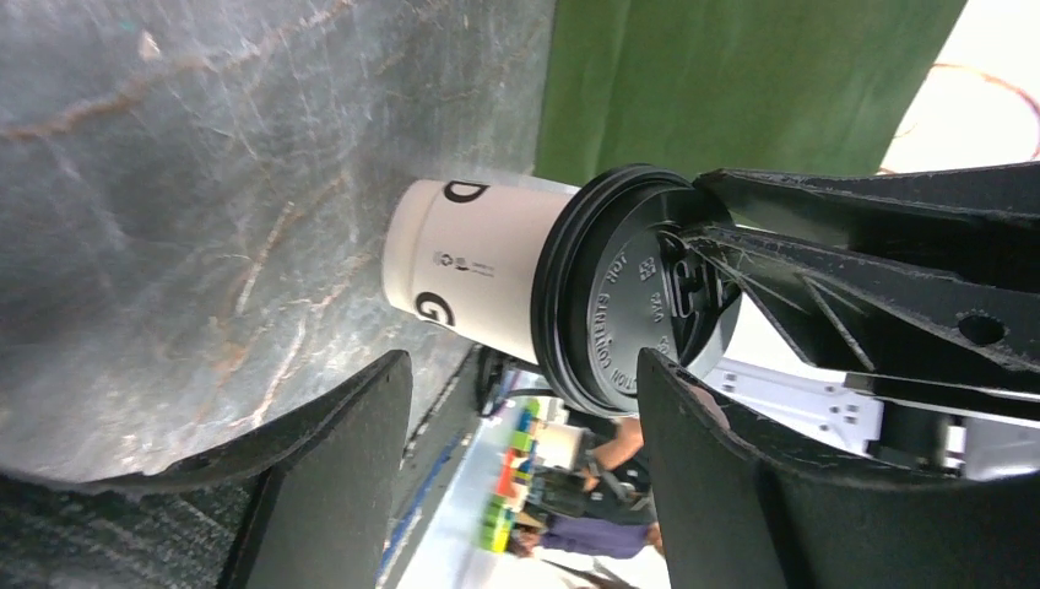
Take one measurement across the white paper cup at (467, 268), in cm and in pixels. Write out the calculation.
True size ≈ 6.1 cm
Edge pixels: (455, 331), (485, 184)
Size in the image = √((485 - 455)² + (331 - 184)²) = 150 px
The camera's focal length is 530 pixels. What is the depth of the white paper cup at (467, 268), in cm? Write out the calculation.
Depth = focal length × true size / size in the image = 530 × 6.1 / 150 = 21.6 cm
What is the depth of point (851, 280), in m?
0.149
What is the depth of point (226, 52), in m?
0.116
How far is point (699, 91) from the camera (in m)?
0.409
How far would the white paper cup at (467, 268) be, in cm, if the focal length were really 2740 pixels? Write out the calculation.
Depth = focal length × true size / size in the image = 2740 × 6.1 / 150 = 111.4 cm
